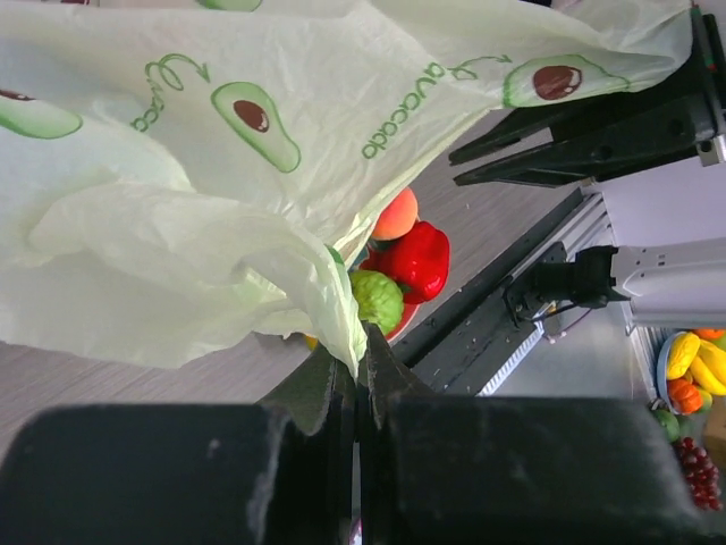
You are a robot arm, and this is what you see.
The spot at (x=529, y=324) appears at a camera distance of 737 mm.
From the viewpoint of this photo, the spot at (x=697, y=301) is 895 mm away.
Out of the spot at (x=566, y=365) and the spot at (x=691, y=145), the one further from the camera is the spot at (x=566, y=365).
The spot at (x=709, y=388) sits 1027 mm from the camera.
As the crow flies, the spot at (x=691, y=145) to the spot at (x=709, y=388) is 1095 mm.
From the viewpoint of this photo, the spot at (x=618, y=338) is 944 mm away.
